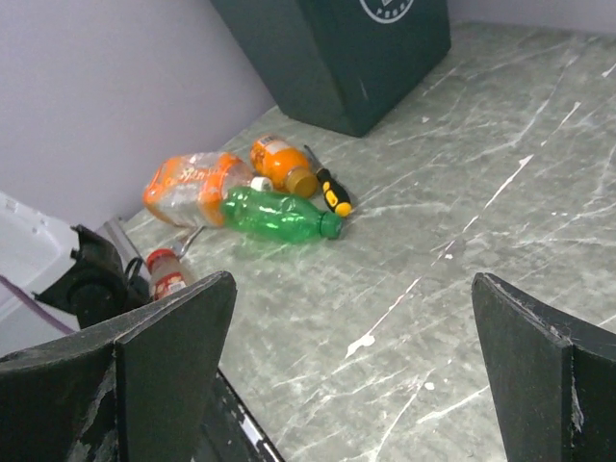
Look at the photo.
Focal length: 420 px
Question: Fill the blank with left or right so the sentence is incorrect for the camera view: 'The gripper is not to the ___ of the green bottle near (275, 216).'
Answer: right

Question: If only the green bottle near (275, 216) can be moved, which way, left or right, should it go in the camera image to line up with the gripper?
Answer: right

